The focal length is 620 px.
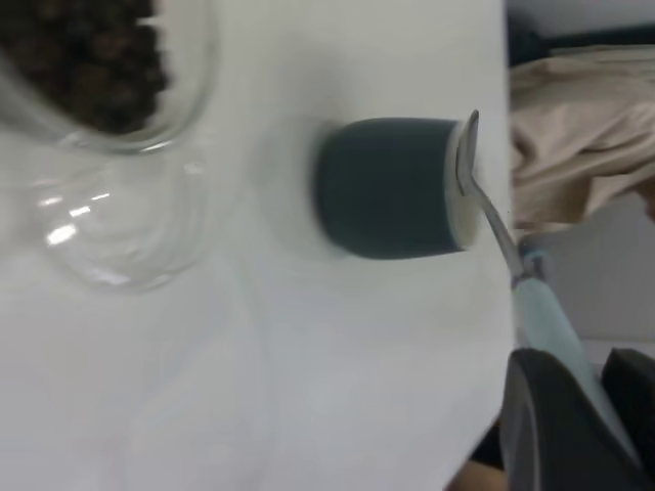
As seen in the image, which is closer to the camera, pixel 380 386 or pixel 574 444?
pixel 574 444

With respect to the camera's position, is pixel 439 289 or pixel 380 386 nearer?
pixel 380 386

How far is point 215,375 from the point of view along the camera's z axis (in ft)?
1.036

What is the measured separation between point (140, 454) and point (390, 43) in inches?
14.97

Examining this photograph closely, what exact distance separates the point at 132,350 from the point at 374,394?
0.823 ft

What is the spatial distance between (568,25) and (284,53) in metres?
0.911

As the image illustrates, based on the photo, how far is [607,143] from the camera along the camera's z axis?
3.443 ft

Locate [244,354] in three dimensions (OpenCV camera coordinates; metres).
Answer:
(-0.049, 0.055, 0.337)

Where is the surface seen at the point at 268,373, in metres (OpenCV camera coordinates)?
(-0.037, 0.069, 0.357)

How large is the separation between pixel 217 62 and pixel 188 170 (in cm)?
6.1

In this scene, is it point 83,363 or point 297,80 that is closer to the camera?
point 83,363

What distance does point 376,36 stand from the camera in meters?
0.493

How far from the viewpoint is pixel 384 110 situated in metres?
0.504

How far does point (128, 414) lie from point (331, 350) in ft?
0.581

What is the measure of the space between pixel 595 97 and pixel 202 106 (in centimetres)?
88.1

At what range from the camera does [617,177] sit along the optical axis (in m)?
1.108

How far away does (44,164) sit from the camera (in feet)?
0.758

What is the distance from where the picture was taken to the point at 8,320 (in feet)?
0.718

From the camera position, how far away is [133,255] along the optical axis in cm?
26.8

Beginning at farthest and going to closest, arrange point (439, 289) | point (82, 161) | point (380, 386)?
point (439, 289)
point (380, 386)
point (82, 161)

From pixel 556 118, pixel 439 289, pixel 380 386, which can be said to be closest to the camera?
pixel 380 386

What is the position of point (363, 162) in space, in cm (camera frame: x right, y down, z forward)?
(1.8, -5.6, 38.4)

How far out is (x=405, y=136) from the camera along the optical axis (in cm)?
38.5
